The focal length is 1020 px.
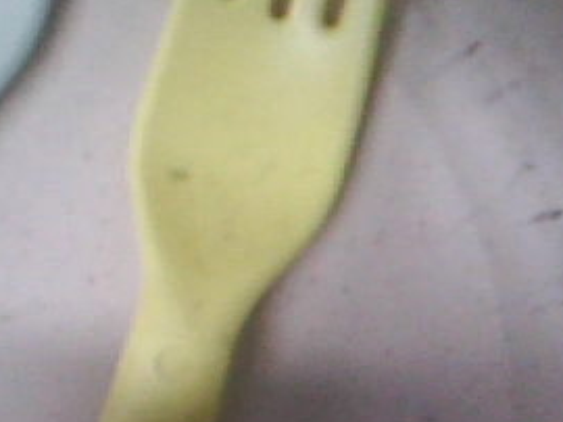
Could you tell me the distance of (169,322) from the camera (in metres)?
0.12

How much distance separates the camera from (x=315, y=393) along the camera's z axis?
0.399ft

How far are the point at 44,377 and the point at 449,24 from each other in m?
0.06

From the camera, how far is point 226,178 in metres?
0.12

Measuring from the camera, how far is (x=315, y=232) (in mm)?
121

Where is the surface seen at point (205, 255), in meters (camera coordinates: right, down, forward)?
(-0.009, 0.005, 0.117)

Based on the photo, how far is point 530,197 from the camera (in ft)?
0.38

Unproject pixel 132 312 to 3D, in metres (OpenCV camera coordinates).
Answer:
(-0.018, 0.012, 0.123)

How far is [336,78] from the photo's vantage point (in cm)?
11.7

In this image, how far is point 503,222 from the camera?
11.8 cm

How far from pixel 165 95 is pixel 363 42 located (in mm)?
23

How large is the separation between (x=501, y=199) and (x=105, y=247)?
47 mm

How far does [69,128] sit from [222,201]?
0.02 meters

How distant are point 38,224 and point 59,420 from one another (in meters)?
0.02

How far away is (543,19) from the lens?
113 mm

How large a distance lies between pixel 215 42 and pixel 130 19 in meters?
0.01

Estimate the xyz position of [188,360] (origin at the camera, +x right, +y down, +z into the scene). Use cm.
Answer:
(-1.1, 1.7, 11.6)

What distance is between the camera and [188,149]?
0.385ft
